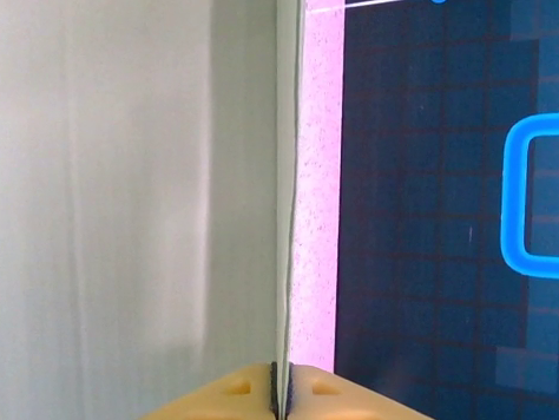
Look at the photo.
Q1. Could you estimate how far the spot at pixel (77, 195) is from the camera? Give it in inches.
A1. About 4.9 inches.

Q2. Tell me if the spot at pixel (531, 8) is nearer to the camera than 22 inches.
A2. Yes.

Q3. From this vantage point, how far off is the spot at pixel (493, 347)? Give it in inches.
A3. About 15.3 inches.

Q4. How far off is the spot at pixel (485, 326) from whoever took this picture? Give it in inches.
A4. About 15.4 inches.

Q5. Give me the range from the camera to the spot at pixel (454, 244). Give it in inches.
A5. About 15.8 inches.

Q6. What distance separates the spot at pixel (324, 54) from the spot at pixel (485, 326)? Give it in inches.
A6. About 10.5 inches.

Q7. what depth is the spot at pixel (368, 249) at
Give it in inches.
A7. About 16.9 inches.

